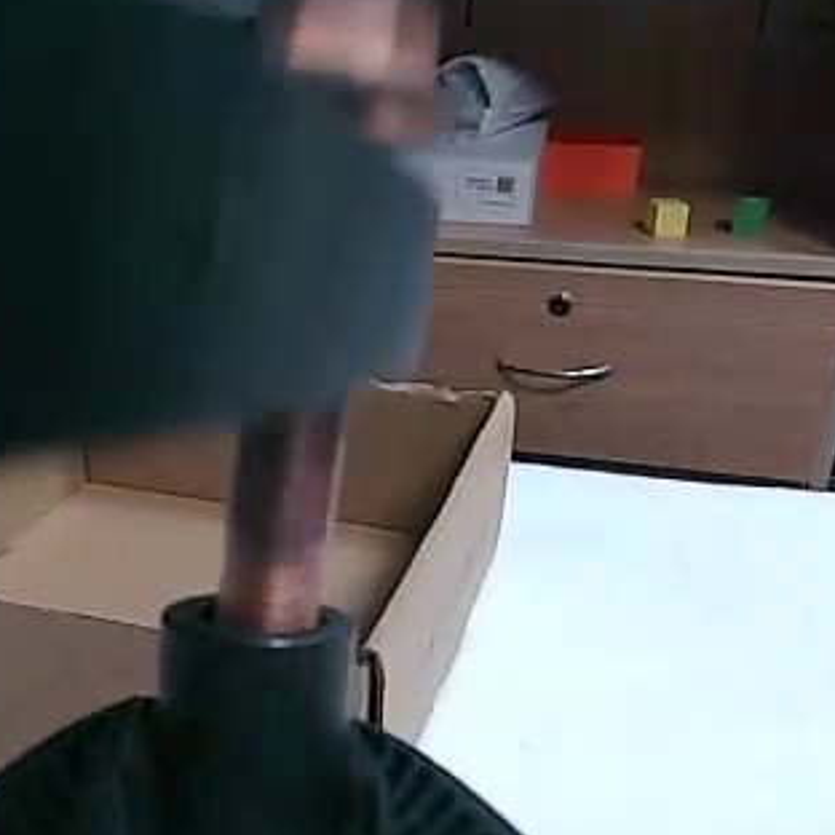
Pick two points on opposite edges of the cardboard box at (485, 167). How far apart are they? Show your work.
Physical size ≈ 8.3 cm
Edges: (485, 137), (485, 220)
Apparent size = 220 − 137 = 83 px
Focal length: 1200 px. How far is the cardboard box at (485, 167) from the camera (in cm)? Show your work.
Depth = focal length × physical size / apparent size = 1200 × 8.3 / 83 = 120.0 cm
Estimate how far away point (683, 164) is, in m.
1.280
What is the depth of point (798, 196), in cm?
122.2
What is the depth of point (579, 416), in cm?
116.8
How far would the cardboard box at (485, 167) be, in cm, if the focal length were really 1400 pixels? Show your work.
Depth = focal length × physical size / apparent size = 1400 × 8.3 / 83 = 140.0 cm
